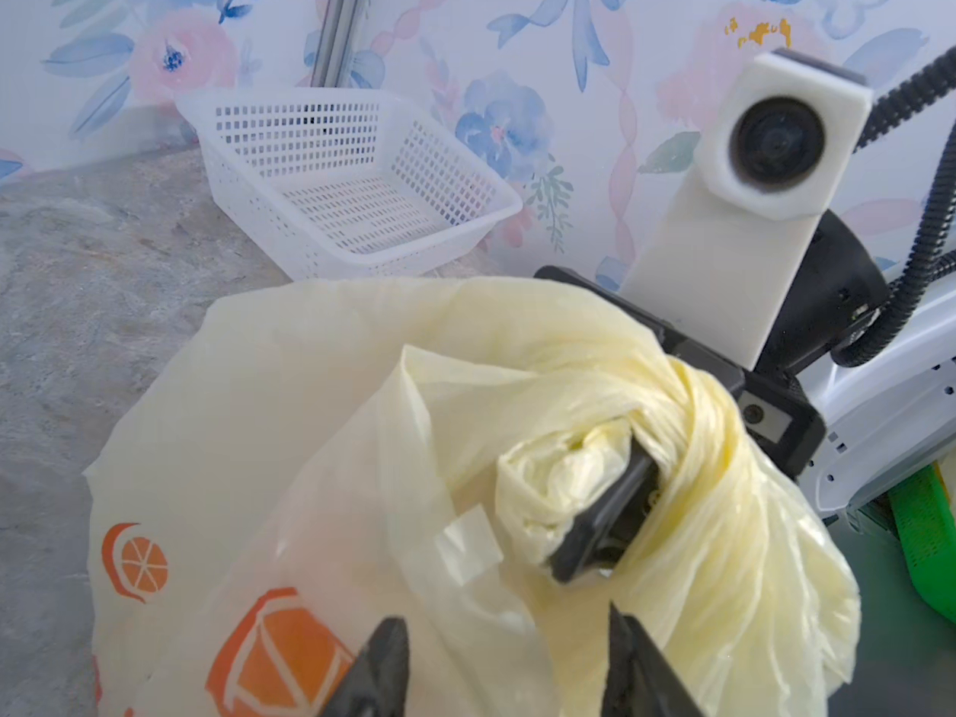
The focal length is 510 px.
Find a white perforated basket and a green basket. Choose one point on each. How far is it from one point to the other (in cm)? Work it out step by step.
White perforated basket: pixel (342, 179), depth: about 71.7 cm
Green basket: pixel (941, 563), depth: about 67.7 cm
Difference in the image plane: about 94.5 cm
Depth difference = 71.7 - 67.7 = 4.0 cm
Total distance = sqrt(difference in the image plane^2 + depth difference^2) = sqrt(94.5^2 + 4.0^2) = 94.6 cm
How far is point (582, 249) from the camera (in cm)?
79.2
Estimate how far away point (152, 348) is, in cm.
43.1
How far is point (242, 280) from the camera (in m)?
0.523
